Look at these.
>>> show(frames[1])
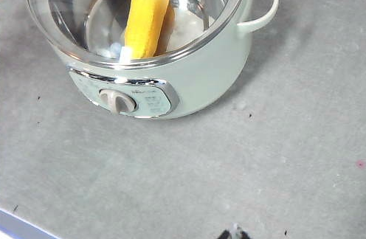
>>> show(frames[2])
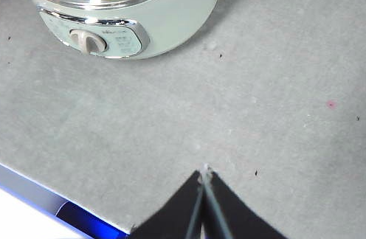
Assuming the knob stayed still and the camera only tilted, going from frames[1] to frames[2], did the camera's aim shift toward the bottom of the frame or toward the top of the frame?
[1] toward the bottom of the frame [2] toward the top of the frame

1

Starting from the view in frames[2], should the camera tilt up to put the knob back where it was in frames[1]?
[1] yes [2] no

1

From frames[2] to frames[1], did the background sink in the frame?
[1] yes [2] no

1

